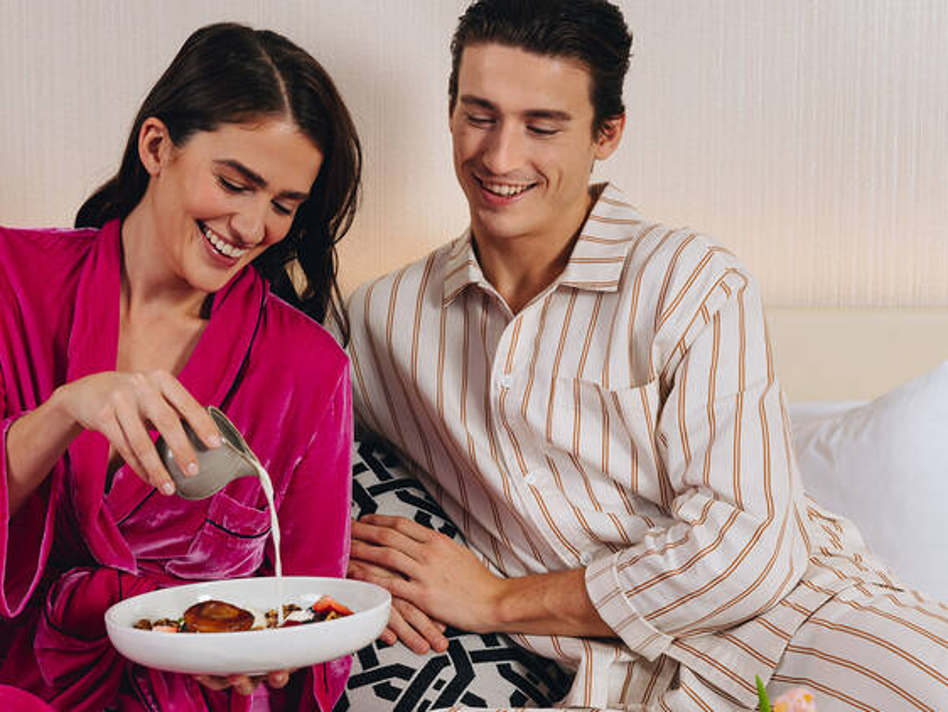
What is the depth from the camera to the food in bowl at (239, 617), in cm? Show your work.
Opposite edges: (139, 619), (351, 614)
Physical size across the view ≈ 21.5 cm
Size in pixels = √((351 - 139)² + (619 - 614)²) = 212 px
Focal length ≈ 1160 px
Distance from the camera = focal length · physical size / size in pixels = 1160 · 21.5 / 212 = 117.6 cm
